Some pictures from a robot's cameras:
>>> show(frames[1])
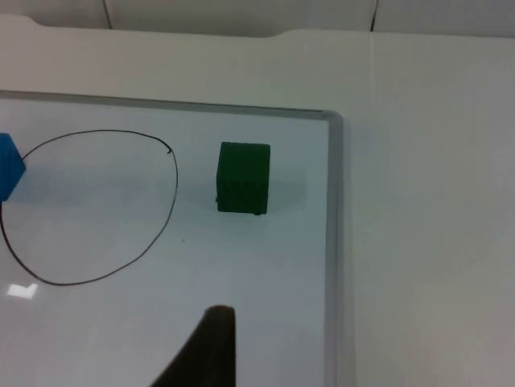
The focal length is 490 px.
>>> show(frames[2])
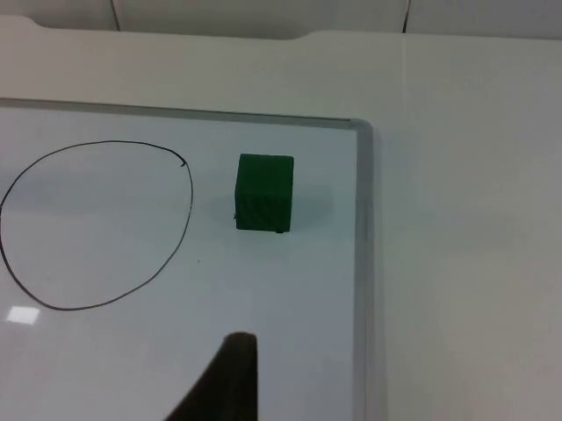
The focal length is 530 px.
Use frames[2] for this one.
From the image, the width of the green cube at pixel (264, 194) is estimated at 4.8 cm.
